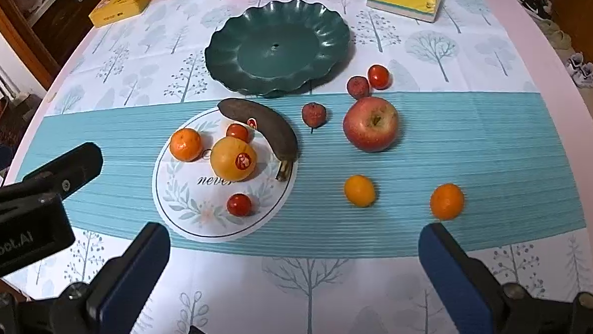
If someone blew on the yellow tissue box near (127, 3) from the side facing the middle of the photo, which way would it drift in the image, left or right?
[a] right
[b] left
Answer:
b
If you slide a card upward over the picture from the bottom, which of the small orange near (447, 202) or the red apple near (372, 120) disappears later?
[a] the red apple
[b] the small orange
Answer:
a
